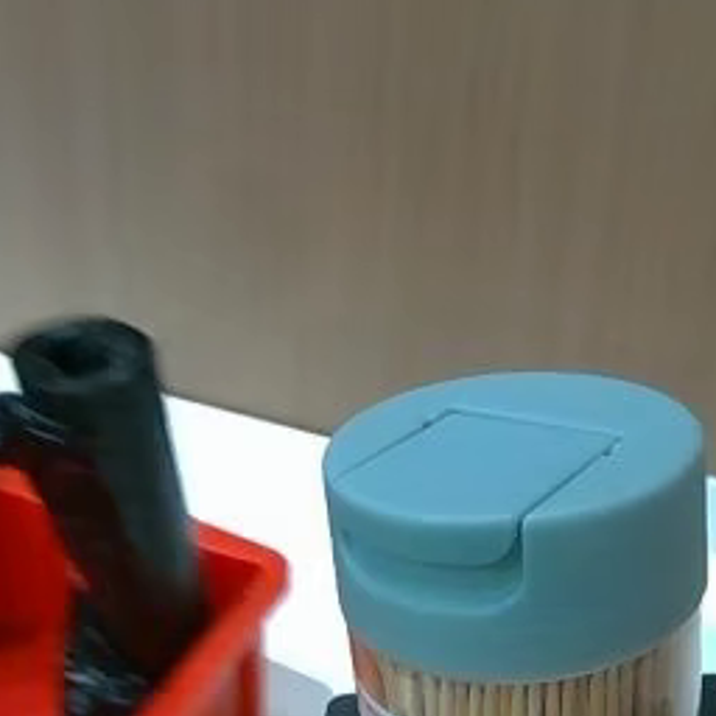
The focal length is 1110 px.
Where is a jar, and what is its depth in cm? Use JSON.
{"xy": [516, 513], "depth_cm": 11.4}
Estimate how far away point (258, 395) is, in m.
0.599
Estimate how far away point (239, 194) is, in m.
0.546
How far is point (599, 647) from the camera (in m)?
0.119
